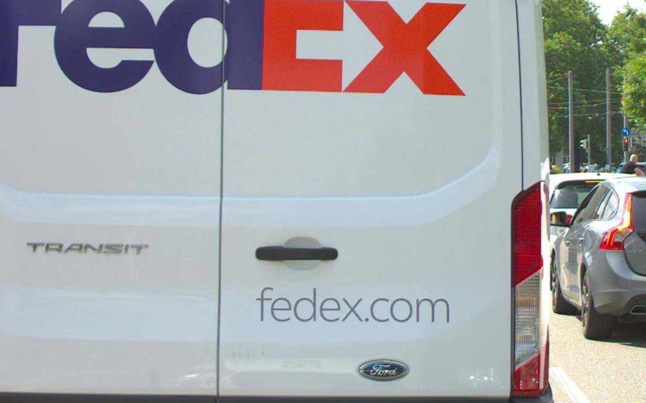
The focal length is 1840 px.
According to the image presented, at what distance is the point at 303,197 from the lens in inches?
209

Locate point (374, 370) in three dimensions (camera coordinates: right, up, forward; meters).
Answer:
(0.15, -0.48, 5.27)

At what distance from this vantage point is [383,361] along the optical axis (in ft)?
17.2

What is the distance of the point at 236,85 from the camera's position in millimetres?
5334

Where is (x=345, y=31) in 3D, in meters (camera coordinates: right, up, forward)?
(0.07, 0.49, 5.38)

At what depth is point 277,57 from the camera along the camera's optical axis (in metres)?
5.36

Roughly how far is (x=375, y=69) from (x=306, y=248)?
1.81 feet

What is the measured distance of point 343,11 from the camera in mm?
5397

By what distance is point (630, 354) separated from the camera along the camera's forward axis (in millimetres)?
15186

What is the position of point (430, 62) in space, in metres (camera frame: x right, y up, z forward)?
(0.31, 0.40, 5.36)

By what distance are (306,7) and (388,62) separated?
284 millimetres

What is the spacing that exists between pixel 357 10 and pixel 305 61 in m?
0.22

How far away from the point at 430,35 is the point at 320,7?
33 cm

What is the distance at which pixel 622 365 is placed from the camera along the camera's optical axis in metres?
14.3

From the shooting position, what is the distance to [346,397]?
17.3ft

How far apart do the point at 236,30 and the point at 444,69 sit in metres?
0.61

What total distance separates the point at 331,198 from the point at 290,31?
0.51 meters

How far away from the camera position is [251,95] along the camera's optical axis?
5330 millimetres
